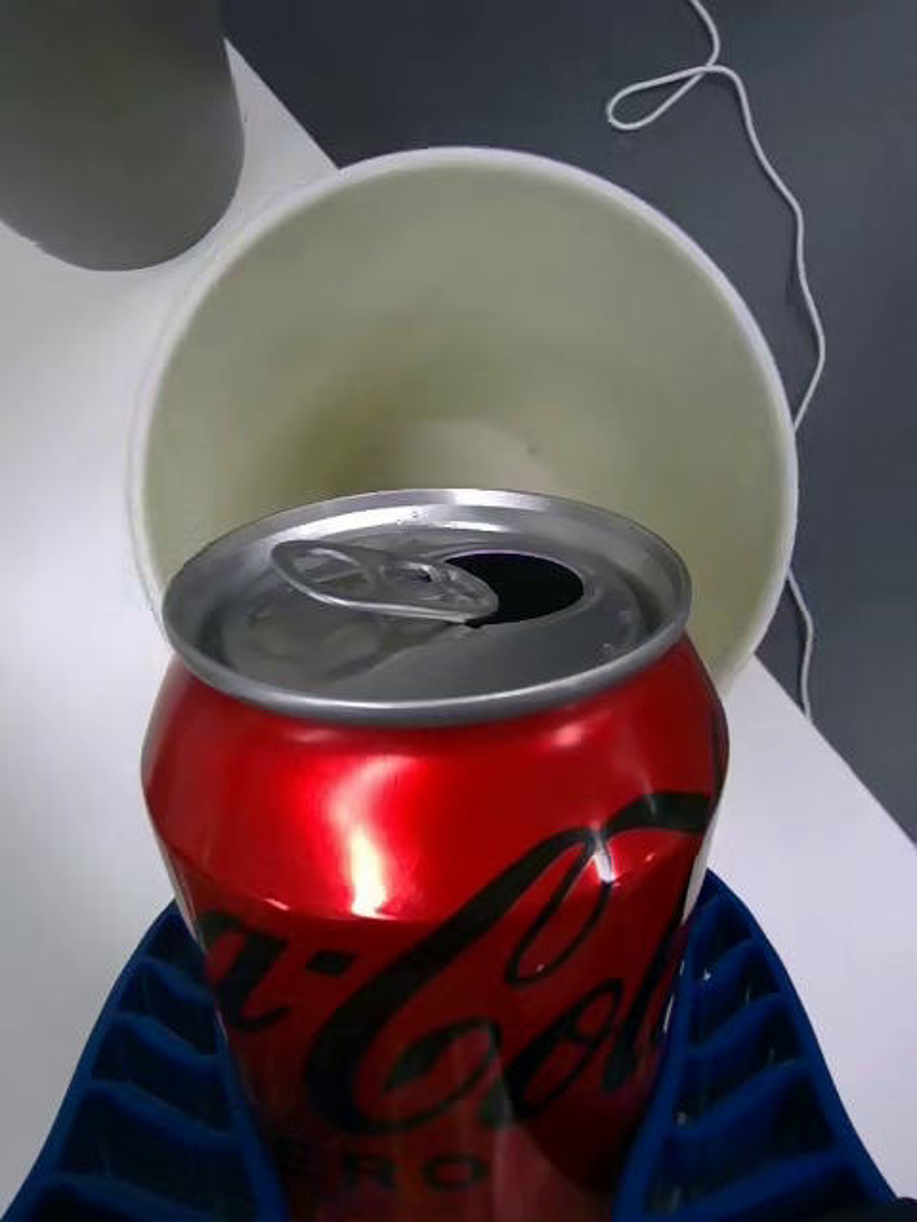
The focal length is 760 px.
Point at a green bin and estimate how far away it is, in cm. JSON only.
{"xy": [478, 344], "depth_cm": 34.2}
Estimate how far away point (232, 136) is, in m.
0.43
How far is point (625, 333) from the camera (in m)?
0.28
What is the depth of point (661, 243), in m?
0.23
